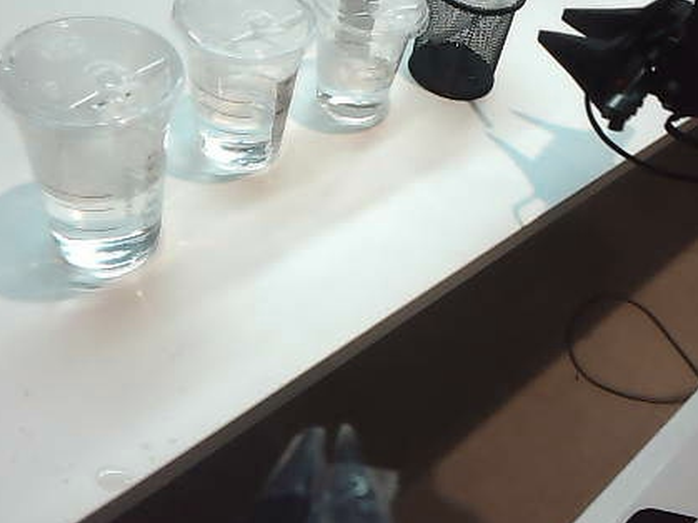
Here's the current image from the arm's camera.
Compared with the jaws, is the large cup at pixel (90, 85) on the left or the right? Answer in a sentence. Answer: That's left.
Determine if the end effector, advanced 15 cm along its pointing direction, would still be short of the large cup at pixel (90, 85). Return a boolean. Answer: True
